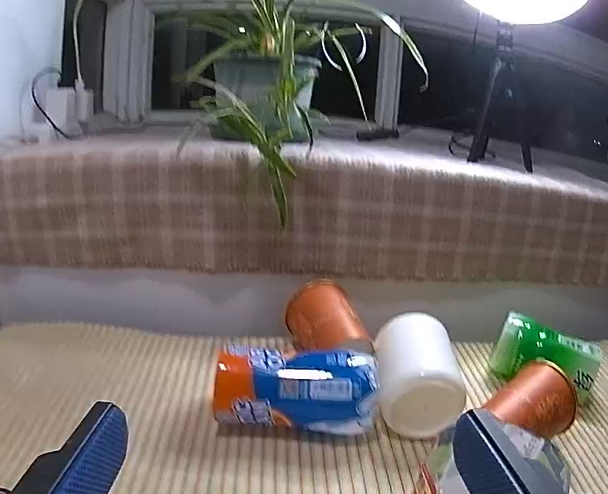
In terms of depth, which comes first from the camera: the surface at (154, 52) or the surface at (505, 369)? surface at (505, 369)
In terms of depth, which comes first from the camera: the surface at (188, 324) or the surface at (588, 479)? surface at (588, 479)
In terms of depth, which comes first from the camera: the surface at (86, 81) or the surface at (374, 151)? surface at (374, 151)
